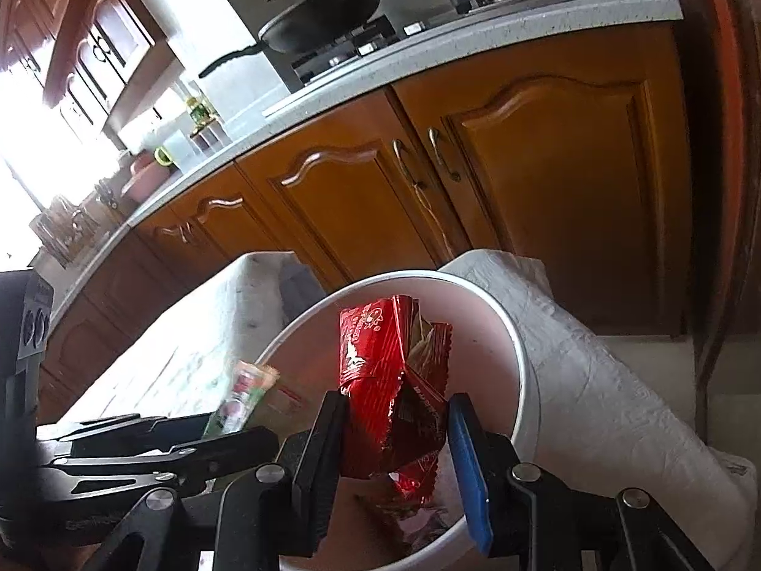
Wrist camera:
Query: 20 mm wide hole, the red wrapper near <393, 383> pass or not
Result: no
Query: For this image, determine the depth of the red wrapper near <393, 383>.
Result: 10.9 cm
